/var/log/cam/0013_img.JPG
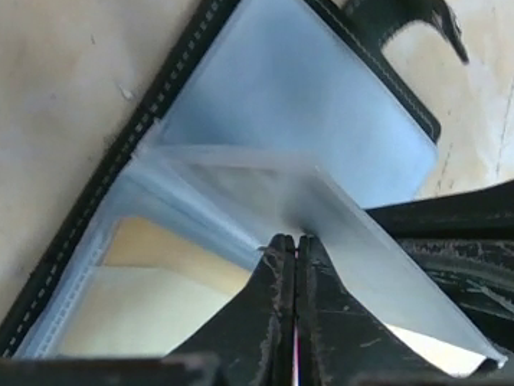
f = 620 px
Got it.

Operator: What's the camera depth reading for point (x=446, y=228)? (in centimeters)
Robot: 13.7 cm.
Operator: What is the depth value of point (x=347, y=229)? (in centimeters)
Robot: About 13.7 cm.
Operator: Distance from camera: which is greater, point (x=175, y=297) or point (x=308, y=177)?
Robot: It's point (x=175, y=297).
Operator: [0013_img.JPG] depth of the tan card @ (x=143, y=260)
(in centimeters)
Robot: 16.5 cm from the camera.
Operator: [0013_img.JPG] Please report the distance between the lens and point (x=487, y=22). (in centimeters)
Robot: Point (x=487, y=22) sits about 23.3 cm away.
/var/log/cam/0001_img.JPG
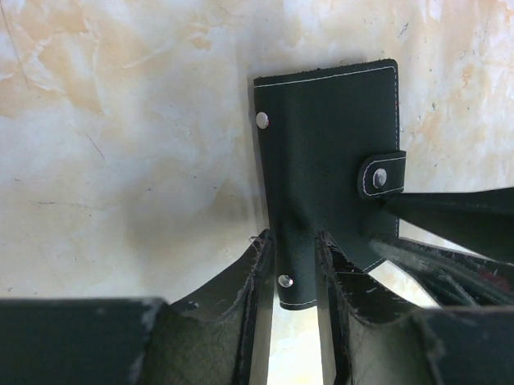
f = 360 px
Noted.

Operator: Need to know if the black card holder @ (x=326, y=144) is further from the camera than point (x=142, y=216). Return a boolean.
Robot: True
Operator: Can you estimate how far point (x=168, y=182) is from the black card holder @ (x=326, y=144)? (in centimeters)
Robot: My estimate is 6.8 cm.
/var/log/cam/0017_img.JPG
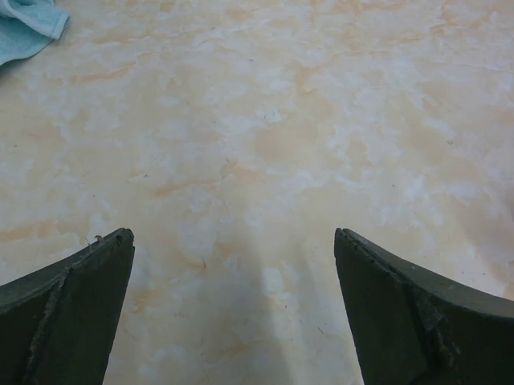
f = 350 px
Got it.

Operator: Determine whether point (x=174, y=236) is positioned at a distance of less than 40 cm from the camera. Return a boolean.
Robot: True
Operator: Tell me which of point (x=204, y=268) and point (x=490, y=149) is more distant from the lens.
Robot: Point (x=490, y=149), it's more distant.
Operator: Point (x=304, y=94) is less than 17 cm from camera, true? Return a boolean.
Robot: False
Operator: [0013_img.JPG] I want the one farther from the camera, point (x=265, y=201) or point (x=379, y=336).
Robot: The farther one is point (x=265, y=201).
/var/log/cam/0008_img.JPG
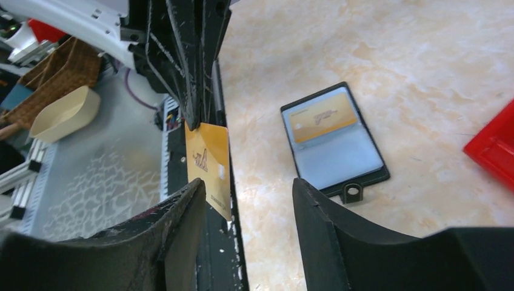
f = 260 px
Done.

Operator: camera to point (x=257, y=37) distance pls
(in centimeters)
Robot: It's about 52.5 cm away.
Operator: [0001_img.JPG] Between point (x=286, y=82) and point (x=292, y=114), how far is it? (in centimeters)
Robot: The distance is about 1.3 cm.
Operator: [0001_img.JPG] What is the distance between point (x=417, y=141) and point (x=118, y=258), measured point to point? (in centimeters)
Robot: roughly 17.4 cm
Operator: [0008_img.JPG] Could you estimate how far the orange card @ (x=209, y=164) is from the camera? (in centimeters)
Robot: It's about 16.5 cm away.
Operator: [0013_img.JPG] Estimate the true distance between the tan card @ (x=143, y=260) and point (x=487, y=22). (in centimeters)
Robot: Around 16.0 cm.
